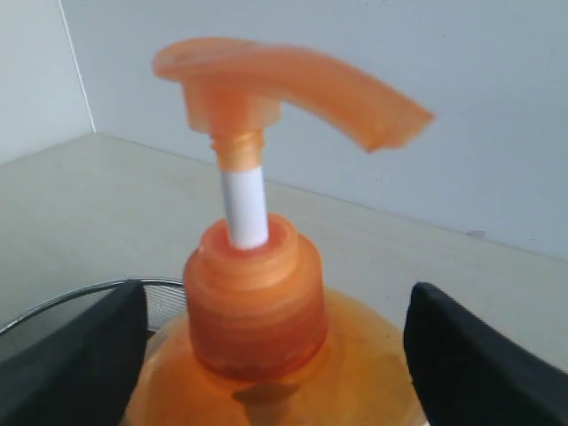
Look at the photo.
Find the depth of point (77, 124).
936 mm.
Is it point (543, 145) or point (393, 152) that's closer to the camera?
Point (543, 145).
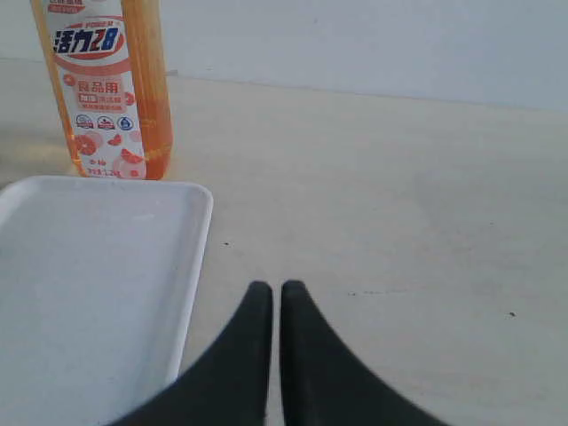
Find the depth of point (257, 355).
79 mm.
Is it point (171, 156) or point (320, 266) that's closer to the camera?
Point (320, 266).
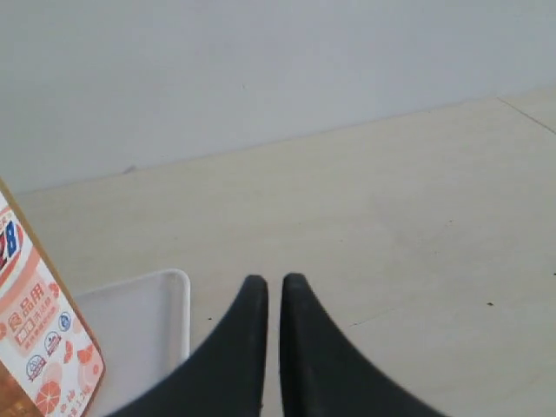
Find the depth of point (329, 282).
405 mm.
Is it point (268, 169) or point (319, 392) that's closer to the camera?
Point (319, 392).
